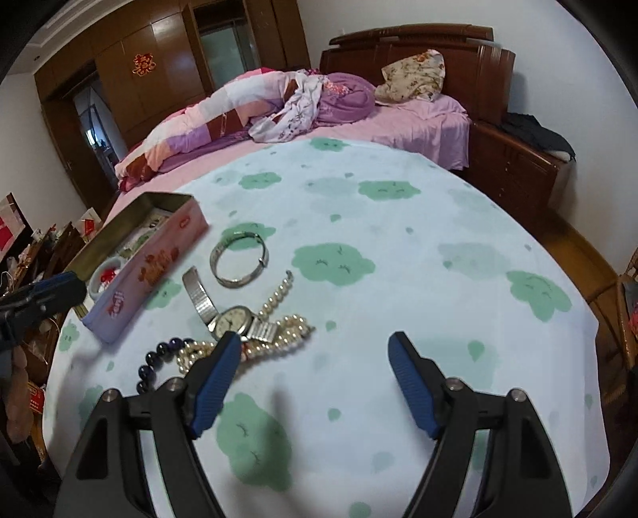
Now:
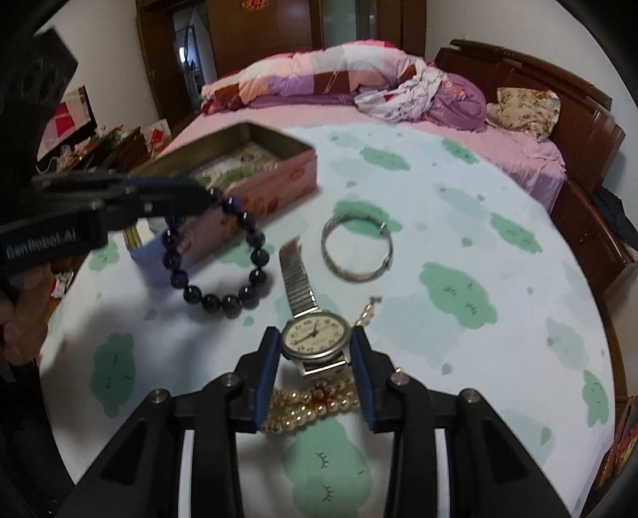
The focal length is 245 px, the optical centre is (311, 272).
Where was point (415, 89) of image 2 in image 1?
[299, 102]
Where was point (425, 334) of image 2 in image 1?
[303, 304]
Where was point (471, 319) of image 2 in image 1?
[346, 277]
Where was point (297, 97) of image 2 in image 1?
[198, 149]
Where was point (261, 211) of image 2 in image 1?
[167, 261]
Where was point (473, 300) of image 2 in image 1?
[346, 261]
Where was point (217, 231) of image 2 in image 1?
[139, 287]
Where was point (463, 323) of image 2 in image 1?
[338, 283]
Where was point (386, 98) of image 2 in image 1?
[275, 121]
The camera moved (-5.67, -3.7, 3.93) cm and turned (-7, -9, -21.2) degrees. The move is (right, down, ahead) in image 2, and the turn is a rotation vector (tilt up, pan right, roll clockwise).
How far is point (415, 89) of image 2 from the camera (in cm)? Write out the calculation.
In image 1: (299, 102)
Lens distortion: too large to triangulate
Estimated depth ≈ 73.6 cm
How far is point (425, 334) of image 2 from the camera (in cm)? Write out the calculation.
In image 1: (303, 304)
Lens distortion: too large to triangulate
Estimated depth ≈ 14.5 cm
